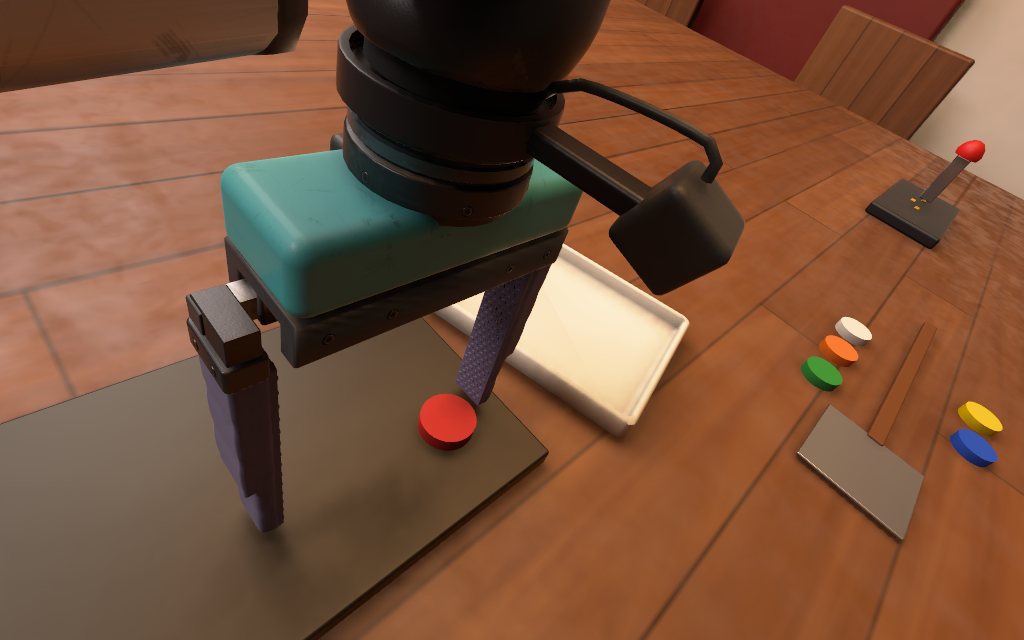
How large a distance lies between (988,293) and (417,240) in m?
0.992

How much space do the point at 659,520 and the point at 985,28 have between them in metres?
2.065

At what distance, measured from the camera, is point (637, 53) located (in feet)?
4.143

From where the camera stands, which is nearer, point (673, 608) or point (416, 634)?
point (416, 634)

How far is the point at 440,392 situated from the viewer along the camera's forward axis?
0.345 m

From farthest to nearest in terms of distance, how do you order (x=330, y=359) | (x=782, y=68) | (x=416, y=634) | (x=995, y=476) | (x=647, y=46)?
(x=782, y=68)
(x=647, y=46)
(x=995, y=476)
(x=330, y=359)
(x=416, y=634)

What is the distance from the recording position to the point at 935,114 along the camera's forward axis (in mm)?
1686

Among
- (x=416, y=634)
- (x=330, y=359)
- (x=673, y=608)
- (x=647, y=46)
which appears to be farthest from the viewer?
(x=647, y=46)

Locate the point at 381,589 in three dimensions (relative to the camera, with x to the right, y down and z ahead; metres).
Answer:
(-0.067, 0.138, 0.262)

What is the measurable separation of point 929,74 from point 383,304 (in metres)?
1.953

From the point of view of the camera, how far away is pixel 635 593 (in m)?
0.300

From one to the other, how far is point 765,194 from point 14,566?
36.17 inches

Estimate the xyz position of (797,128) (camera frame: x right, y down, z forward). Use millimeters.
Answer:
(661, -443, 1181)

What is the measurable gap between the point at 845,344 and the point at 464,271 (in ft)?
1.692

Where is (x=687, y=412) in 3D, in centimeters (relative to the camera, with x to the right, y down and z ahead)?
(14.4, 7.6, 41.9)

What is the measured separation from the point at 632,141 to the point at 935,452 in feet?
1.886

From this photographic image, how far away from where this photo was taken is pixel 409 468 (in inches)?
11.82

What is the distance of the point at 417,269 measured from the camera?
0.168 meters

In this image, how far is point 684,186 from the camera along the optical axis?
0.122 metres

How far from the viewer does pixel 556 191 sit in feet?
0.654

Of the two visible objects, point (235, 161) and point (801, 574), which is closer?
point (801, 574)

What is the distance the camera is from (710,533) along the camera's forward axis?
0.343 metres

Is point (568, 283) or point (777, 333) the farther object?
point (777, 333)
